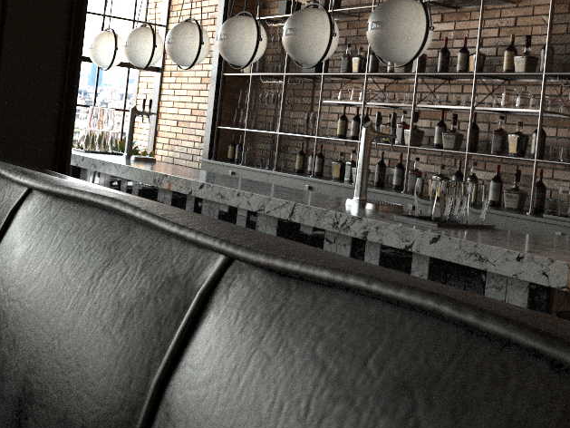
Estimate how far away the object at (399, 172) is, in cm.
652.3
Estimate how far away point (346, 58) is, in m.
7.146
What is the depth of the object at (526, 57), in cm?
557.9
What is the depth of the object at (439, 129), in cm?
619.6
